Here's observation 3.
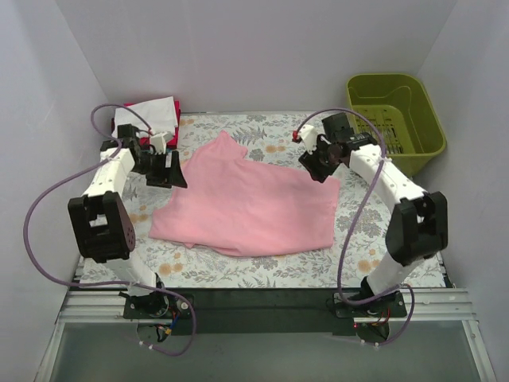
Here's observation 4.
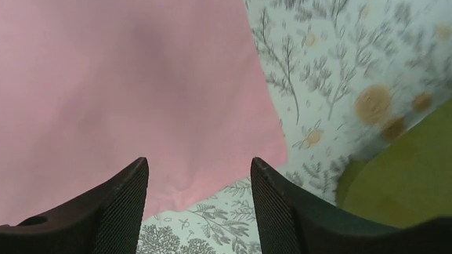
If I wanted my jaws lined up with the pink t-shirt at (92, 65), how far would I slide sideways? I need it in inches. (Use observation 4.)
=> 3.5 inches to the left
